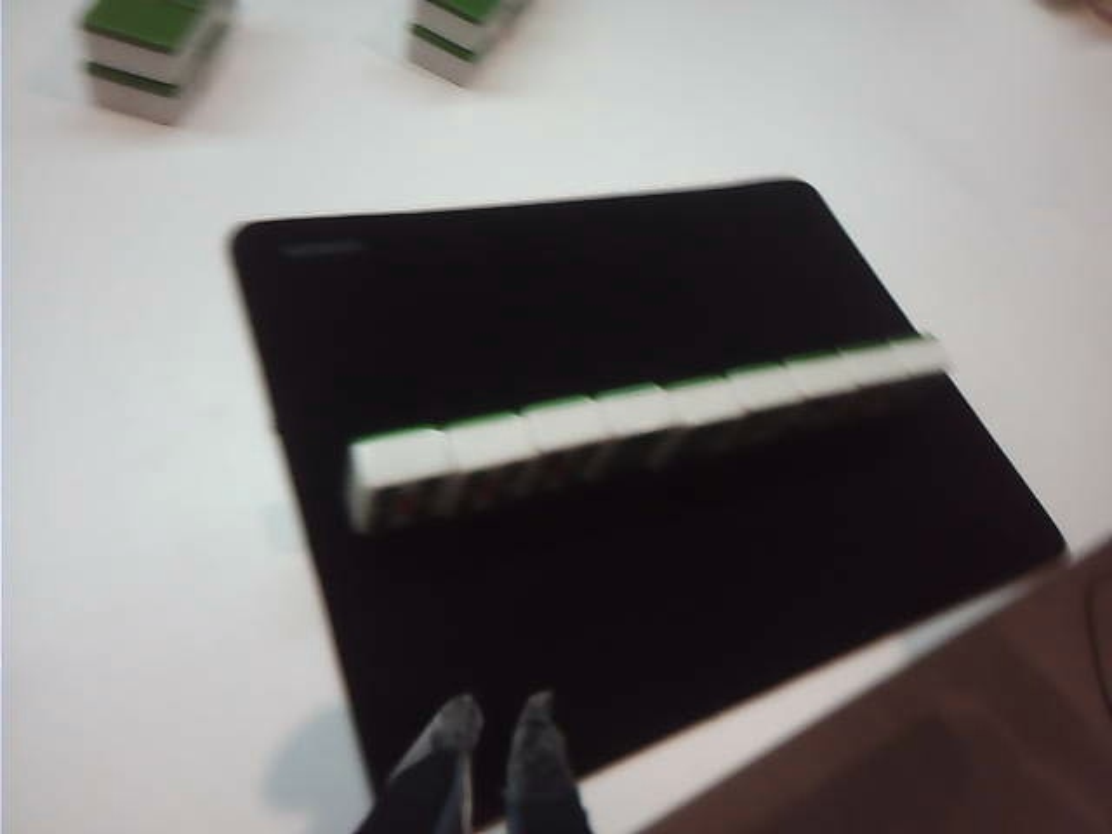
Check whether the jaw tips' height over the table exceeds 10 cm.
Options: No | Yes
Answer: Yes
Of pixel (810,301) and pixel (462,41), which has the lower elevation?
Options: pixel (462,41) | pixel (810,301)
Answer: pixel (810,301)
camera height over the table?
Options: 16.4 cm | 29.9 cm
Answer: 29.9 cm
